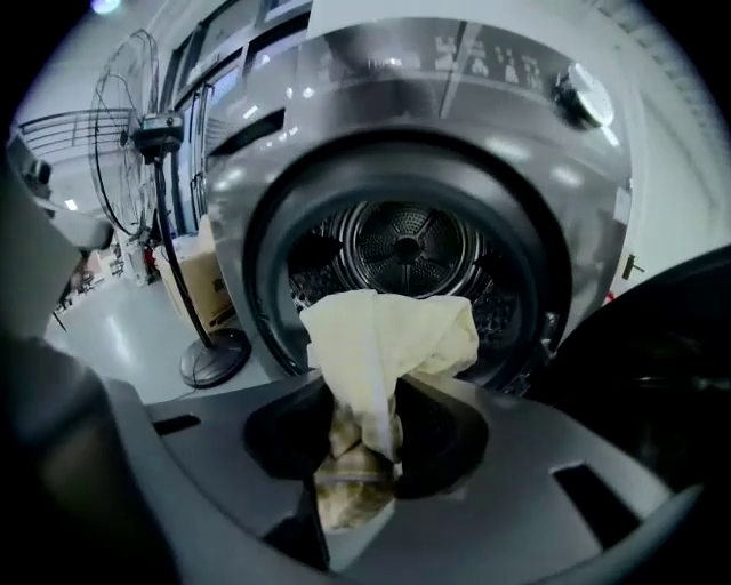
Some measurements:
[request] In terms of distance from the camera, does the surface at (217,352) exceed the surface at (402,135)?
[reply] Yes.
[request] Is distance camera to the surface at (383,279) smaller than 40 cm?
[reply] No.
[request] How far from the camera would you say the surface at (513,239) is?
[reply] Along the camera's viewing axis, the surface at (513,239) is 13.2 cm out.
[request] Guess how far the surface at (276,283) is from the lens.
[reply] In camera coordinates, the surface at (276,283) has a depth of 23.8 cm.
[request] Tell which is farther away: the surface at (417,168) or the surface at (368,274).
[reply] Depth comparison of the surface at (417,168) and the surface at (368,274): the farther is the surface at (368,274).
